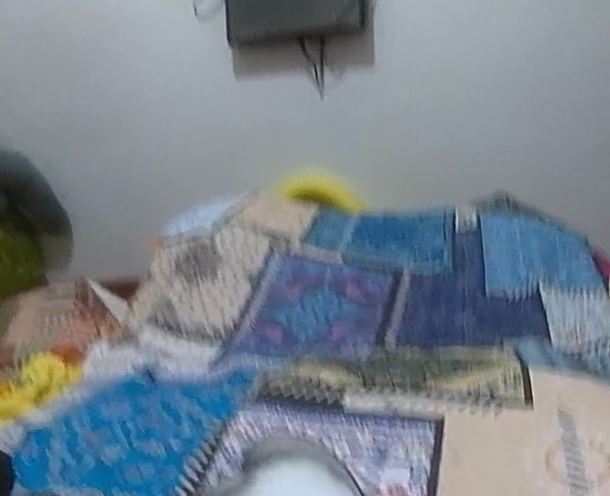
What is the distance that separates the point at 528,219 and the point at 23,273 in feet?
5.43

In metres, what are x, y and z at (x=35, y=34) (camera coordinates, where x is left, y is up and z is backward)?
(0.983, 0.788, -1.726)

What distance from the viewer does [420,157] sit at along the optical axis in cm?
159.4

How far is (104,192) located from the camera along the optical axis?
6.043 feet

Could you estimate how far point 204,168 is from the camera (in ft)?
5.72

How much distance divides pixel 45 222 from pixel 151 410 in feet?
5.13

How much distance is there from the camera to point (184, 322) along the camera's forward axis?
2.448 feet

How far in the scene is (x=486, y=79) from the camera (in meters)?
1.48

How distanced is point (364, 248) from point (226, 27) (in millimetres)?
1010

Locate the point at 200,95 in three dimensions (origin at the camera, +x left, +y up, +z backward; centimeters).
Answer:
(33.4, 47.6, -167.3)

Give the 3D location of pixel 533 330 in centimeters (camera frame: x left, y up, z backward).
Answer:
(-29.6, -10.2, -67.6)

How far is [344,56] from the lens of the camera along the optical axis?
5.090ft

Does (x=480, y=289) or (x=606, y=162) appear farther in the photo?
(x=606, y=162)

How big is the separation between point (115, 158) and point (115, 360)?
4.002ft

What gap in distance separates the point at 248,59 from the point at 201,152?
0.32 meters

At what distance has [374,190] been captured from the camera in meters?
1.66

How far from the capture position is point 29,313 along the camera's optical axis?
1.24 m

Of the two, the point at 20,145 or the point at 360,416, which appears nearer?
the point at 360,416

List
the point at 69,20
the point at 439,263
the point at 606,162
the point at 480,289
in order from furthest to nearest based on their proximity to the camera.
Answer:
1. the point at 69,20
2. the point at 606,162
3. the point at 439,263
4. the point at 480,289

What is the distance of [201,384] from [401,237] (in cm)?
49.6

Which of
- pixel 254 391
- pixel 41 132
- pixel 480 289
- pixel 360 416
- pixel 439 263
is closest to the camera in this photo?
pixel 360 416

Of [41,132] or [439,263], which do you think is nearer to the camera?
[439,263]

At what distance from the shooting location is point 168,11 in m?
1.61
